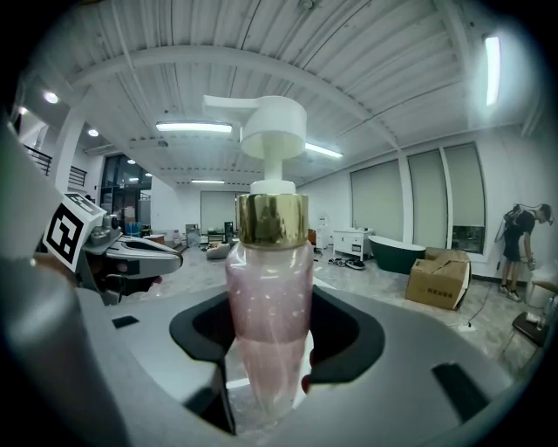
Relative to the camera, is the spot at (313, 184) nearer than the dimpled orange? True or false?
I can't tell, because I don't see any dimpled orange.
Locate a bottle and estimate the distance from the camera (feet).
(266, 314), 0.3 feet
